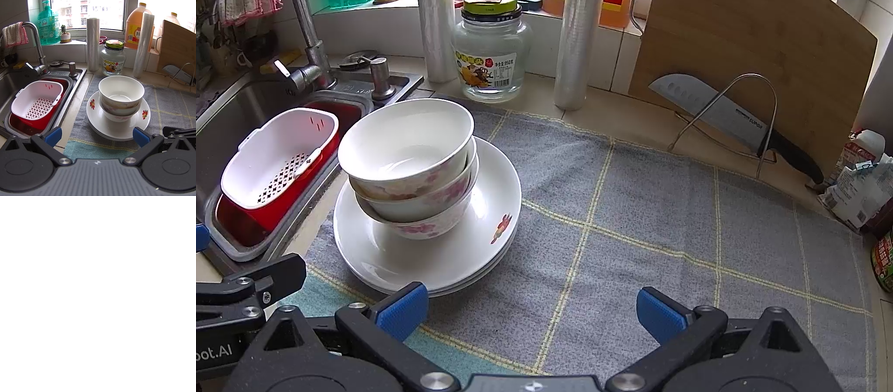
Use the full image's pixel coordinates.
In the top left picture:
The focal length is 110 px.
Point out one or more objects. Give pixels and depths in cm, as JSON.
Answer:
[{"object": "top bowl", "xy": [121, 90], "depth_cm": 30.0}]

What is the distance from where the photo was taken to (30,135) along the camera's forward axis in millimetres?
298

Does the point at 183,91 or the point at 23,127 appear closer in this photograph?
the point at 23,127

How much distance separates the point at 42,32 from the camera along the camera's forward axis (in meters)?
0.51

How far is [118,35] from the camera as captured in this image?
1.816ft

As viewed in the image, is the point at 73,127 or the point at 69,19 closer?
the point at 73,127

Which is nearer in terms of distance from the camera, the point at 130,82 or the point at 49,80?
the point at 130,82

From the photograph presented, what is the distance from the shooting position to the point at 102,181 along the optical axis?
0.04m

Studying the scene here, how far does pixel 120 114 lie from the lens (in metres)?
0.25

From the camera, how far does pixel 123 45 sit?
42.0 centimetres

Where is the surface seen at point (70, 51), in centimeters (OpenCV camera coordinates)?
(-14.4, -25.2, 55.3)

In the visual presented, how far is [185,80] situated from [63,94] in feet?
1.84

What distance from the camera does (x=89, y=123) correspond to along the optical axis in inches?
10.79

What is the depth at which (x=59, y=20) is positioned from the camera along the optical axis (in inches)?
20.15

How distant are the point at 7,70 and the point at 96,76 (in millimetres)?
660

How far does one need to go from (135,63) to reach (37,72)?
0.44 meters

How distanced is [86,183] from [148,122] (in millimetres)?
266

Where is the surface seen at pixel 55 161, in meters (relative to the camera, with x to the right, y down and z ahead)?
(-0.025, 0.038, 0.056)
